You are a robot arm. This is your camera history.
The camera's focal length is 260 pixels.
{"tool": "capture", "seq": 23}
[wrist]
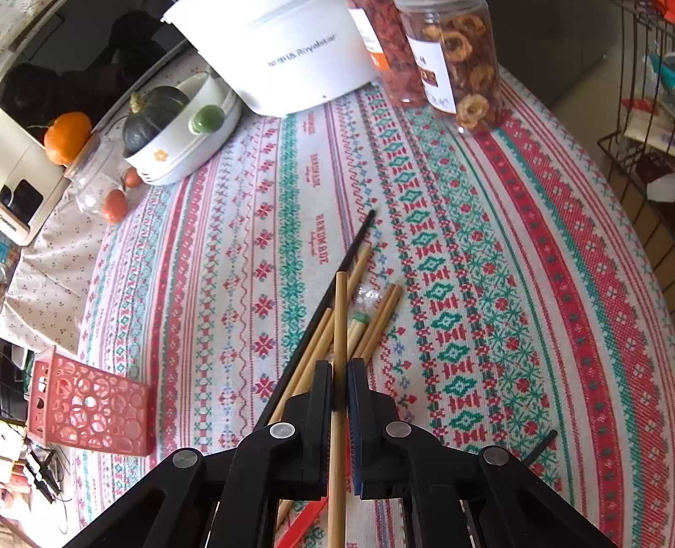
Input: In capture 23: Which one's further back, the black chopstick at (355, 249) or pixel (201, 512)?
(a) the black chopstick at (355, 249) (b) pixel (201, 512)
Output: a
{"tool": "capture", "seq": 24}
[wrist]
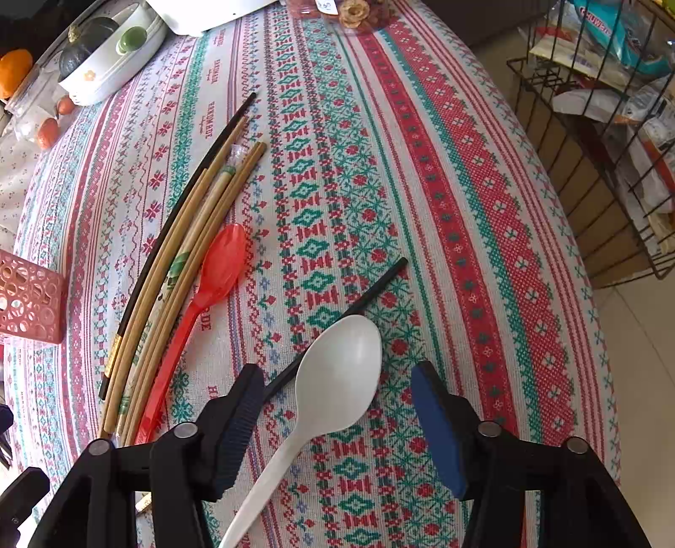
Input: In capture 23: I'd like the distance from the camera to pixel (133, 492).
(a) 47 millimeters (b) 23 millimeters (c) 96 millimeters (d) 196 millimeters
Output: a
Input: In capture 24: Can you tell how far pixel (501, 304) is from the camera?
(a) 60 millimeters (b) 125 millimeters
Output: b
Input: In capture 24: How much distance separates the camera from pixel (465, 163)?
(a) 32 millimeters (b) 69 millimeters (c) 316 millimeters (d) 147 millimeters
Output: d
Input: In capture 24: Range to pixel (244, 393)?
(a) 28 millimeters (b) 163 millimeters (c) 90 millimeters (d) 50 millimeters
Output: c
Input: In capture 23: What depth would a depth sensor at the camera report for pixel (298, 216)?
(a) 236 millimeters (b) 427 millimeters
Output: a
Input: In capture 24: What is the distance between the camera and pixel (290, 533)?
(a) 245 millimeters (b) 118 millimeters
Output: b
